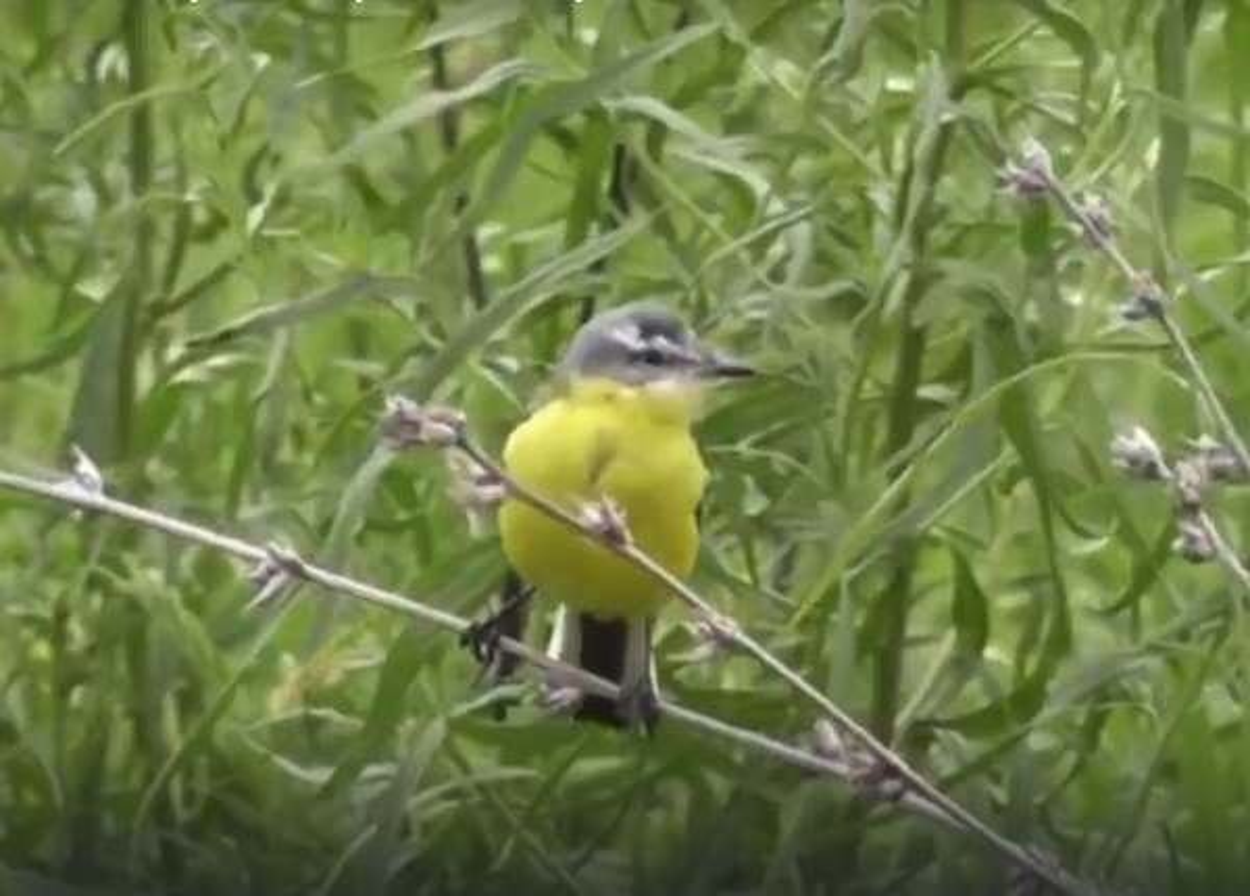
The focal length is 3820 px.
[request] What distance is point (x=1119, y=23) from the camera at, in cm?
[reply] 85.5 cm
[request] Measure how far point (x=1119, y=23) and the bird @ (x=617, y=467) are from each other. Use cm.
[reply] 15.8 cm
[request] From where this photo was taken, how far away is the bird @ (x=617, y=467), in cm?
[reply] 90.5 cm
